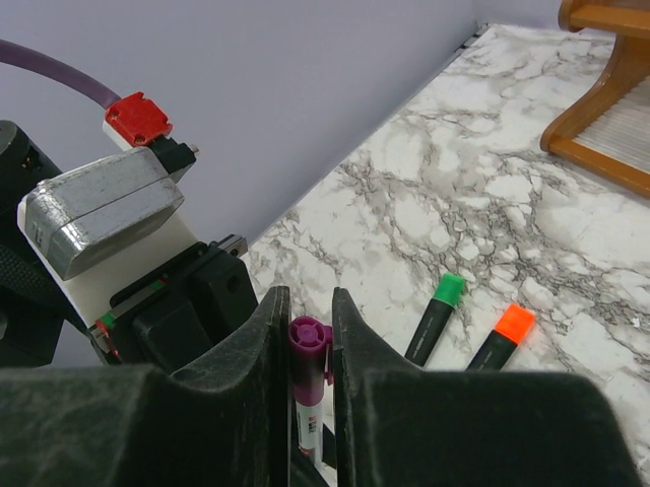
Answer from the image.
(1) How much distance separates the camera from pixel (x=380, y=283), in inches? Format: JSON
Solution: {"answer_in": 20.1}
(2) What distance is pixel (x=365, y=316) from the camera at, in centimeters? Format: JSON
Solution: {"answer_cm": 49.6}
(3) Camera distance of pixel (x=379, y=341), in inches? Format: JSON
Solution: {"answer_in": 3.6}
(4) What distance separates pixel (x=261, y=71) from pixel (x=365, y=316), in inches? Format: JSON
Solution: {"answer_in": 15.2}
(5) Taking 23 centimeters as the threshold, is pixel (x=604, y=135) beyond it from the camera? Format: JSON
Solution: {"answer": true}
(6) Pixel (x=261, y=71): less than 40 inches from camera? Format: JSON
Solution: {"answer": true}
